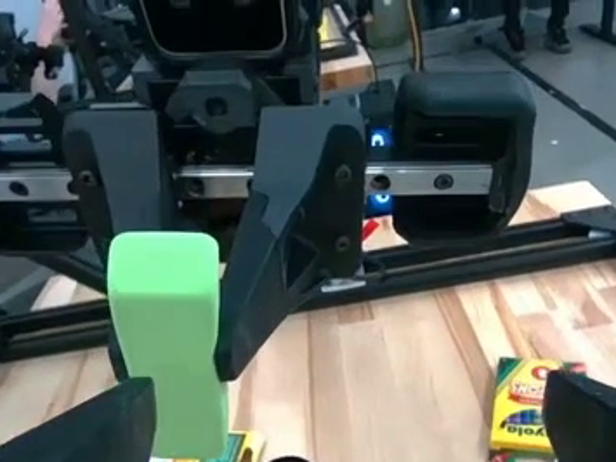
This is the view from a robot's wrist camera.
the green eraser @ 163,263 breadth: 1.9 cm.
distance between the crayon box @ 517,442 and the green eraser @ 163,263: 38.3 cm.
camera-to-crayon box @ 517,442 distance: 42.6 cm.
